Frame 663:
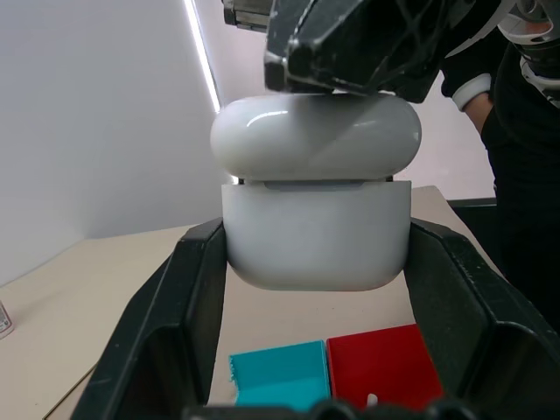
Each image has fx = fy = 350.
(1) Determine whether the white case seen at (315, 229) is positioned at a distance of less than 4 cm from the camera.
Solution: no
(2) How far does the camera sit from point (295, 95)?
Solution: 7.5 cm
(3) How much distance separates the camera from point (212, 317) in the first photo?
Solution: 7.6 cm
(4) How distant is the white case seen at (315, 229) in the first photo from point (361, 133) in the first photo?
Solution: 2.5 cm
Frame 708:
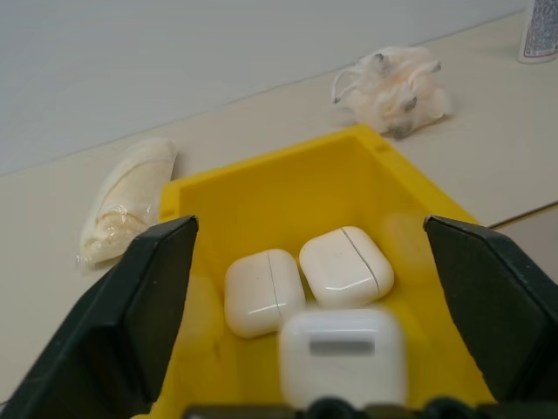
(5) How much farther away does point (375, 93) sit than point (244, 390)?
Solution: 14.4 cm
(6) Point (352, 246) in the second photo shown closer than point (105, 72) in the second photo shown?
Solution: yes
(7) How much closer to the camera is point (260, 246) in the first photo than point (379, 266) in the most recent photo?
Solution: 9.1 cm
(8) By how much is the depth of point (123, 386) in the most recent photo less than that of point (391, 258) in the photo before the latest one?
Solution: 2.2 cm
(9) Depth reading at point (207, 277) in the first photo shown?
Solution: 7.4 cm
